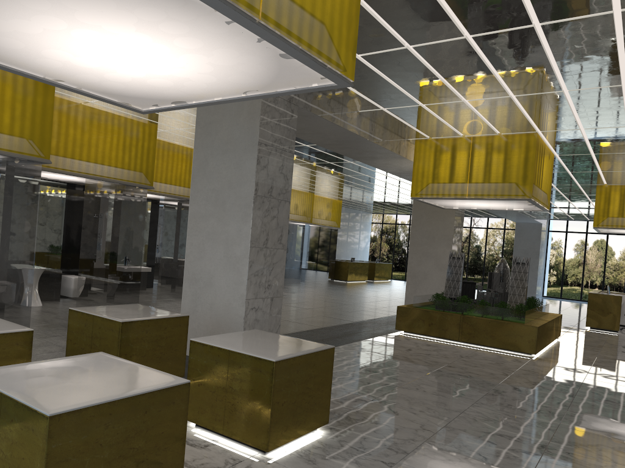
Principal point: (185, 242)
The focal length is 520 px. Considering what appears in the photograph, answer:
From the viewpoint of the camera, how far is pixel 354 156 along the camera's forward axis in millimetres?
16179

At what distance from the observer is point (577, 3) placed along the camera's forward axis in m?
6.76

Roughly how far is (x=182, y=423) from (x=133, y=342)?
10.5 ft

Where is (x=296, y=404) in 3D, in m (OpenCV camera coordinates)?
(1.34, 1.98, 6.34)

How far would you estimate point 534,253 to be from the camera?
3727 centimetres

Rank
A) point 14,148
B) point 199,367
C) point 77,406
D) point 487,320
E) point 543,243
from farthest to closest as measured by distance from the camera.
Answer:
1. point 543,243
2. point 487,320
3. point 14,148
4. point 199,367
5. point 77,406

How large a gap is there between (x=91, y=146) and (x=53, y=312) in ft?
15.8

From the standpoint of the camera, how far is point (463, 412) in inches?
329

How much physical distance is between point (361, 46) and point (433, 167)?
7.85 m

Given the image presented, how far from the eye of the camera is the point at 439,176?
49.6ft

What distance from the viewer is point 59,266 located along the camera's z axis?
662 inches

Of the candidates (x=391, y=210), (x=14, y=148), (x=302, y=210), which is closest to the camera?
(x=14, y=148)

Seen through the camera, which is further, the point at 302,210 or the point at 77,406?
the point at 302,210

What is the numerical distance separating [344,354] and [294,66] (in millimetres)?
8917

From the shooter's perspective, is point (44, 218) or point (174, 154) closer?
point (44, 218)

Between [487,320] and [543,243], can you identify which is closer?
[487,320]

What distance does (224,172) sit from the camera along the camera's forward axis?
1036 cm

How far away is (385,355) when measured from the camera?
12455mm

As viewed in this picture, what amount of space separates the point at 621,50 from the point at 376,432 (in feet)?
23.4

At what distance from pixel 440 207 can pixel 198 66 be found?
15.2 m

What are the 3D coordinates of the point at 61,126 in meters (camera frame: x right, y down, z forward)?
(-3.29, -3.07, 13.82)

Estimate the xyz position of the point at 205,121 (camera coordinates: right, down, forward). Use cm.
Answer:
(41, -249, 1075)

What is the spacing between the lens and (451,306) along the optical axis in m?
15.4
